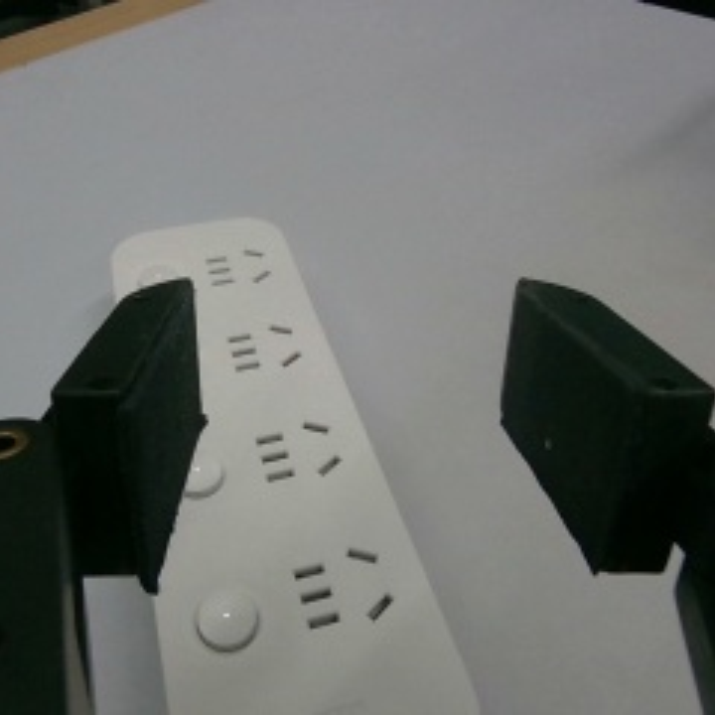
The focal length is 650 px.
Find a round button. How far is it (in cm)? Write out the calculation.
Pixel: (227, 618)
Edge pixels: (198, 621), (257, 621)
Apparent size = 257 − 198 = 59 px
Actual size ≈ 1.5 cm
Depth = focal length × actual size / apparent size = 650 × 1.5 / 59 = 16.5 cm
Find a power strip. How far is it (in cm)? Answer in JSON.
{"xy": [299, 615], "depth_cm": 16.0}
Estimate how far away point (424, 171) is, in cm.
34.9
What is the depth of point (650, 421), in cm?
7.6
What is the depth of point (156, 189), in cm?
33.7
